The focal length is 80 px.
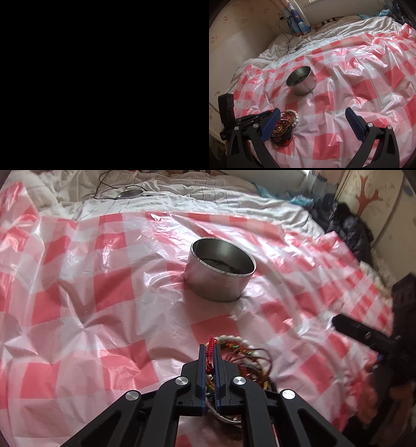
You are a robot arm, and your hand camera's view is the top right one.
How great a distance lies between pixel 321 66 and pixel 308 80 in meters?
0.096

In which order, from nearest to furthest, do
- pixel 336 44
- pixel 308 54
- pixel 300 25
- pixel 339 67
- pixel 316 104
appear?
pixel 316 104
pixel 339 67
pixel 336 44
pixel 308 54
pixel 300 25

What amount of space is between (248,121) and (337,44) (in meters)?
0.455

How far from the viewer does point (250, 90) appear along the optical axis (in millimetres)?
350

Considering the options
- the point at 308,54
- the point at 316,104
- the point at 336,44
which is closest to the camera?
the point at 316,104

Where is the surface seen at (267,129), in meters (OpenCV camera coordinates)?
(-0.049, 0.046, 0.067)

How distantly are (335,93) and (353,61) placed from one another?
12.9 centimetres

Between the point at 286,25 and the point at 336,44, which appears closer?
the point at 336,44

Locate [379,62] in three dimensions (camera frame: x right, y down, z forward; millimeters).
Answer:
(202, -74, 170)

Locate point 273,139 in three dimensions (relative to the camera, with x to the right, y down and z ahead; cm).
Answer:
(-10.2, 13.8, 15.7)

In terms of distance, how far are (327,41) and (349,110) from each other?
50.0cm

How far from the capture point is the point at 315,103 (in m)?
0.209

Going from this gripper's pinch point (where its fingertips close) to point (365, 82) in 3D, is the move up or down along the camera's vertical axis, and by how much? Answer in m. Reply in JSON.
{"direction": "up", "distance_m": 0.048}

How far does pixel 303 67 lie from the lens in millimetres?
287

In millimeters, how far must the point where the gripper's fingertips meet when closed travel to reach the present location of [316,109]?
69

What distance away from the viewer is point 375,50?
0.652 feet

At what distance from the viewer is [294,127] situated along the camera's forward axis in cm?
18.7

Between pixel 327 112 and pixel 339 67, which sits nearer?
pixel 327 112

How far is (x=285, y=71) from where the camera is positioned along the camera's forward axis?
16.12 inches

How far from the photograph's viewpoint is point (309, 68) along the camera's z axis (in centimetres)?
26.6

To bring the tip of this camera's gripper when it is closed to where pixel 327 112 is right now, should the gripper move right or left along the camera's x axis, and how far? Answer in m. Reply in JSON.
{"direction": "right", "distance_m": 0.032}

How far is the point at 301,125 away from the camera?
0.594ft

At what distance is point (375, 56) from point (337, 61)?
140mm

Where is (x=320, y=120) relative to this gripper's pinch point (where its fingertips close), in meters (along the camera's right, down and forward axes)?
(0.016, 0.039, 0.038)

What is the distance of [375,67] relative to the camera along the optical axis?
17.1cm

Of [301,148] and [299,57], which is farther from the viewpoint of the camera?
[299,57]

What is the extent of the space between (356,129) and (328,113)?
0.318ft
